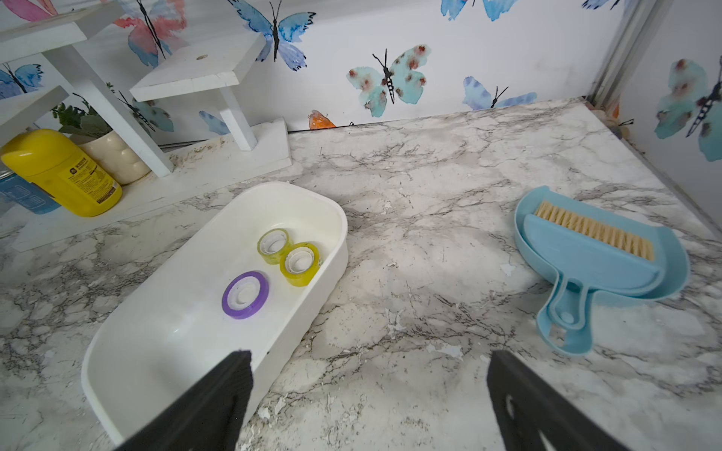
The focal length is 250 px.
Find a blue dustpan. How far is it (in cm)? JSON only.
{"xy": [655, 293], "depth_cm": 21.9}
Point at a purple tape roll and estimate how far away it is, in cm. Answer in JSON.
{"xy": [252, 282], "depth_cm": 30.2}
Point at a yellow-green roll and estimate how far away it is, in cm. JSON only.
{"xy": [274, 243], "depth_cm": 32.0}
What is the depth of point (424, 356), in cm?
23.5
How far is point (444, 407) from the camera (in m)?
0.210
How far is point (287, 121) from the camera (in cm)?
53.1
